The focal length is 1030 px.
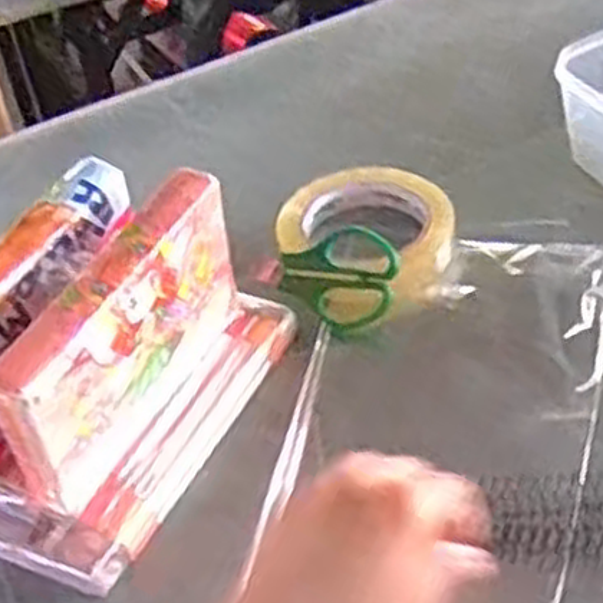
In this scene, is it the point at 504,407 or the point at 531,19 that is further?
the point at 531,19

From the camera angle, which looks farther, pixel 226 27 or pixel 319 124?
pixel 226 27

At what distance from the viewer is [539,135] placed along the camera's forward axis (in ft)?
2.303

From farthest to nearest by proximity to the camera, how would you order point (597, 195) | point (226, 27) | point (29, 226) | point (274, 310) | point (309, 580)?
point (226, 27)
point (597, 195)
point (274, 310)
point (29, 226)
point (309, 580)

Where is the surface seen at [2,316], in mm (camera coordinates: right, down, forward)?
(-135, 7, 481)

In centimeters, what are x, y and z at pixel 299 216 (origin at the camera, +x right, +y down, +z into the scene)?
(-0.1, -5.3, 64.5)

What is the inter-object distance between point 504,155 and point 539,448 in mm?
255

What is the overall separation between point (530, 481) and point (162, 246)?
208mm

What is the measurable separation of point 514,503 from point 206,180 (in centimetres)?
21.6

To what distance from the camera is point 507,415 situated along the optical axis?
20.61 inches

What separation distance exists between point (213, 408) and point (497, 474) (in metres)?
0.148

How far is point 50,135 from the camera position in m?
0.791

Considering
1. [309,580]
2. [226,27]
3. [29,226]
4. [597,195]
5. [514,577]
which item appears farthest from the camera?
[226,27]

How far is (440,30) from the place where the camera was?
32.16 inches

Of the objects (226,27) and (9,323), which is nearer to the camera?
(9,323)

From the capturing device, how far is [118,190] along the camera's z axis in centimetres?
54.3

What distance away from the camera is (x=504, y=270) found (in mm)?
602

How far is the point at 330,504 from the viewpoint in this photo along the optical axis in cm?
37.2

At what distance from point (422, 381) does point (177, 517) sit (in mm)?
144

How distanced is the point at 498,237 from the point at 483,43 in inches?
9.29

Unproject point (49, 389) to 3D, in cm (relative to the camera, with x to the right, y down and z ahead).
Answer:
(-10.5, 3.7, 44.0)

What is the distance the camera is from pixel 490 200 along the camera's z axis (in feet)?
2.162

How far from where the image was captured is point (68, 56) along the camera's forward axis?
141.3 centimetres
